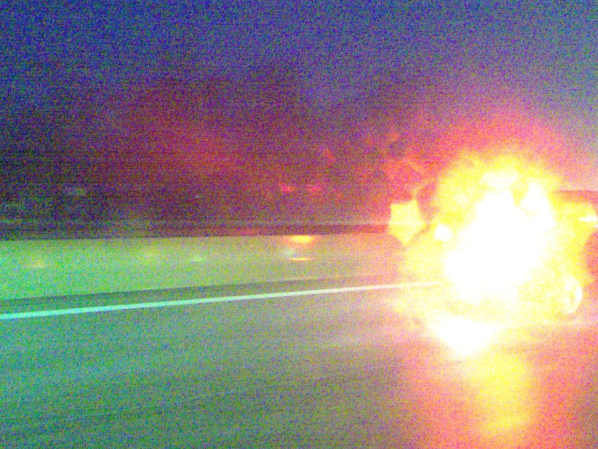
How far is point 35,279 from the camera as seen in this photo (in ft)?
26.1

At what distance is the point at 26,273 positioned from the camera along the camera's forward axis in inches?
314

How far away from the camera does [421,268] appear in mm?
5219

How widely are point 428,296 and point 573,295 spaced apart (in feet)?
7.67

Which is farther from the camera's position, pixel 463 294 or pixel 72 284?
pixel 72 284

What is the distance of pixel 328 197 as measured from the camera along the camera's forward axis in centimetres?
612

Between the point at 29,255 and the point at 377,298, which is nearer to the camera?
the point at 377,298

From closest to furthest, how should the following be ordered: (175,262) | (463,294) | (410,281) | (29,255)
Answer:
(410,281) → (463,294) → (29,255) → (175,262)

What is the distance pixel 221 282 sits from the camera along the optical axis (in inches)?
347

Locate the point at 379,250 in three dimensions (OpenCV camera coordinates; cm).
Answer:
(83, 25, 519)

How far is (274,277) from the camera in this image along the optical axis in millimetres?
9176

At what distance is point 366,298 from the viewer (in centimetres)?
507

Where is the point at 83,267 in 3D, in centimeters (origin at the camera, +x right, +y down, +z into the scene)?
(-321, 61, 822)

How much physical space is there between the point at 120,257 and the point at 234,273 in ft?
5.92

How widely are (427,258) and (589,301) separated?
117 inches

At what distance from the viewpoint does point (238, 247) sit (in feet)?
30.0

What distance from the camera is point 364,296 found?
5179mm

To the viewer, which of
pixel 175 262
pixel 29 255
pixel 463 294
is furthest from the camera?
pixel 175 262

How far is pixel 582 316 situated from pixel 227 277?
218 inches

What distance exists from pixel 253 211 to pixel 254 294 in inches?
939

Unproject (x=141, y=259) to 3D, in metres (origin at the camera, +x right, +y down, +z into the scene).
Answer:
(-2.46, 0.53, 8.51)

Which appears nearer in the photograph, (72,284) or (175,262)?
(72,284)

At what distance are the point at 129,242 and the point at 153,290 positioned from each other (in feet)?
2.78
